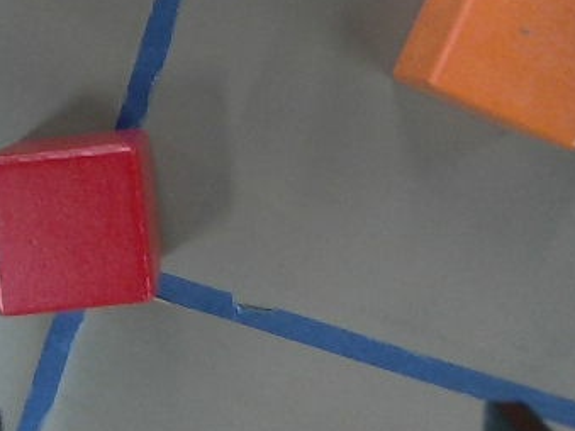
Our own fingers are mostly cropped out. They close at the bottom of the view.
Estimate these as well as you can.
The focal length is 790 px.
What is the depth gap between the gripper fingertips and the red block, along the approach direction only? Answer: That'd be 7.8 centimetres.
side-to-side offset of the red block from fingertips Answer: 4.6 centimetres left.
